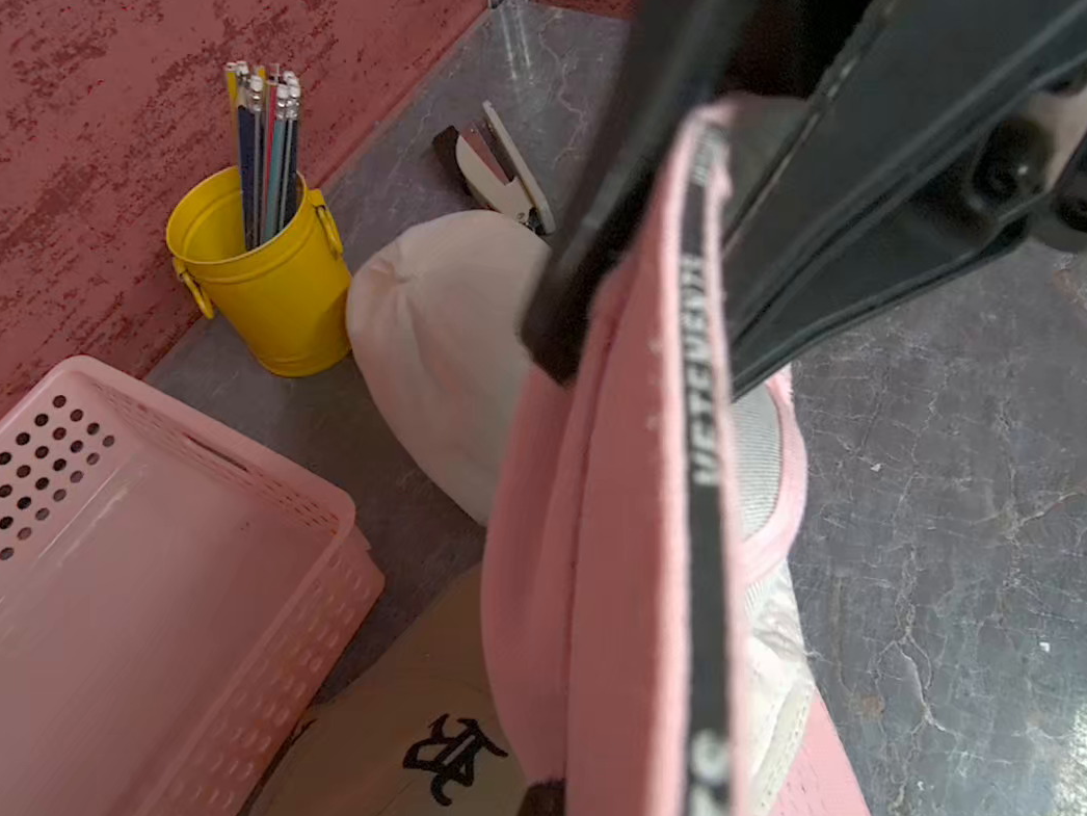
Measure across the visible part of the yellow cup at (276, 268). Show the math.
Physical size ≈ 10.5 cm
Edges: (197, 303), (341, 240)
Size in the image = √((341 − 197)² + (303 − 240)²) = 157 px
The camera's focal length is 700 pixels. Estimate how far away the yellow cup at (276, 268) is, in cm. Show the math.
Depth = focal length × physical size / size in the image = 700 × 10.5 / 157 = 46.8 cm
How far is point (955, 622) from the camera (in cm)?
39.1
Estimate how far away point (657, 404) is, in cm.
6.7
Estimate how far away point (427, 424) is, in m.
0.413
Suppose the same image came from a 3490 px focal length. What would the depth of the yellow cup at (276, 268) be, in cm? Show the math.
Depth = focal length × physical size / size in the image = 3490 × 10.5 / 157 = 233.4 cm
